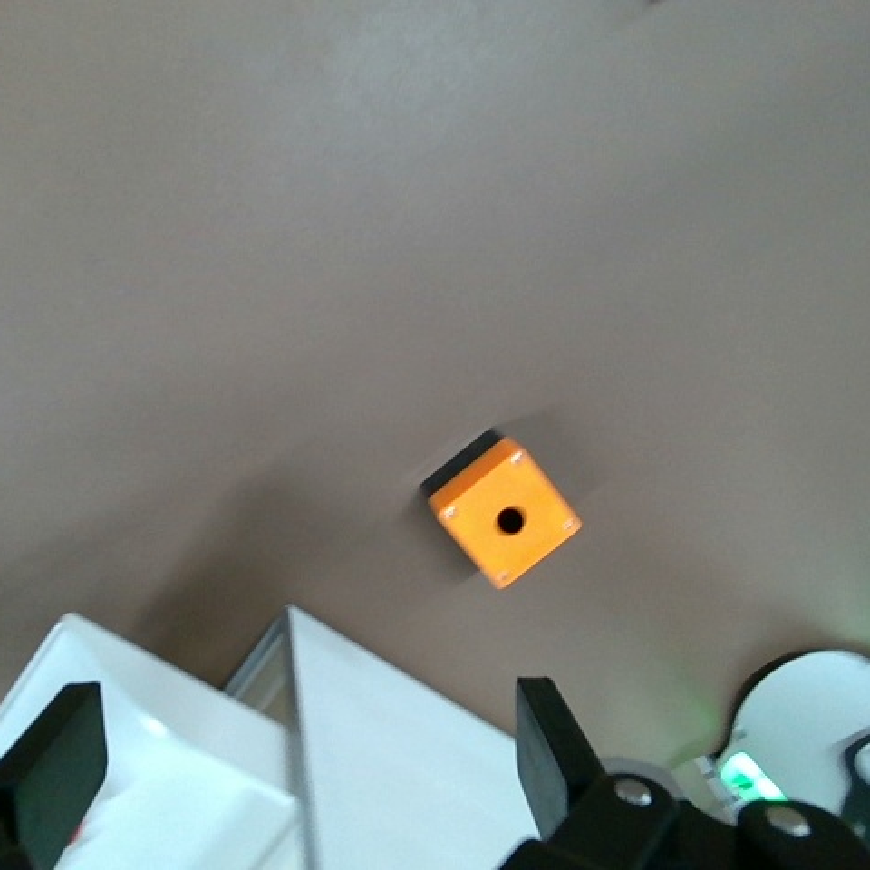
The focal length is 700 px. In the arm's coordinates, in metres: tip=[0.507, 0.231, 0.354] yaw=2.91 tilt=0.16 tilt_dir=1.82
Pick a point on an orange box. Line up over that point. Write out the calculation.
Orange box: pixel (493, 499)
Spot straight below the gripper: (298, 394)
Gap right in the picture ≈ 0.131 m
Gap up in the picture ≈ -0.066 m
Picture right, in the arm's axes = (cos(yaw), sin(yaw)) = (cos(2.91), sin(2.91)) = (-0.973, 0.230)
Picture up, in the arm's axes = (-sin(yaw), cos(yaw)) = (-0.230, -0.973)
Move = gap right × picture right + gap up × picture up = 0.131 × (-0.973, 0.230) + (-0.066) × (-0.230, -0.973) = (-0.112, 0.094) m
Target = tip + move = (0.507, 0.231) + (-0.112, 0.094) = (0.395, 0.325) m
Distance to move = √((-0.112)² + 0.094²) = 0.146 m
Already lined up (within 0.02 m)? 0.146 ≥ 0.02, so no
